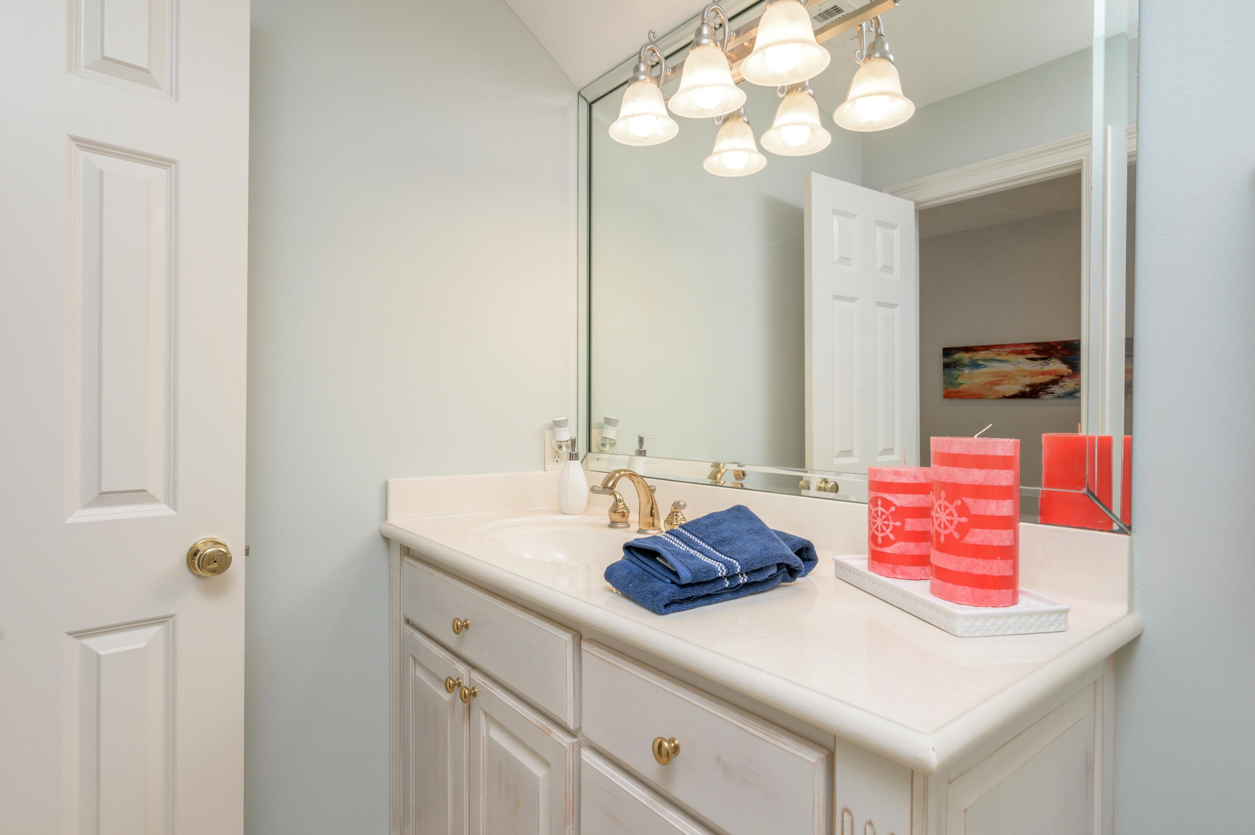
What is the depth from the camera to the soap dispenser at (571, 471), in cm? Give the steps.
Opposite edges: (573, 437), (573, 514)
Physical span parallel to the image plane ≈ 20.1 cm
Span in the image = 514 − 437 = 77 px
Focal length ≈ 630 px
Distance from the camera = focal length × physical span ÷ span in the image = 630 × 20.1 ÷ 77 = 164.5 cm
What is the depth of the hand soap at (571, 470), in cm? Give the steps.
Opposite edges: (573, 437), (572, 514)
Physical span parallel to the image plane ≈ 19.9 cm
Span in the image = √((573 − 572)² + (514 − 437)²) = 77 px
Distance from the camera = focal length × physical span ÷ span in the image = 630 × 19.9 ÷ 77 = 162.8 cm
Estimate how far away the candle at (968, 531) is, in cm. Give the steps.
Opposite edges: (975, 437), (974, 605)
Physical span parallel to the image plane ≈ 22.0 cm
Span in the image = √((975 − 974)² + (605 − 437)²) = 168 px
Distance from the camera = focal length × physical span ÷ span in the image = 630 × 22.0 ÷ 168 = 82.5 cm
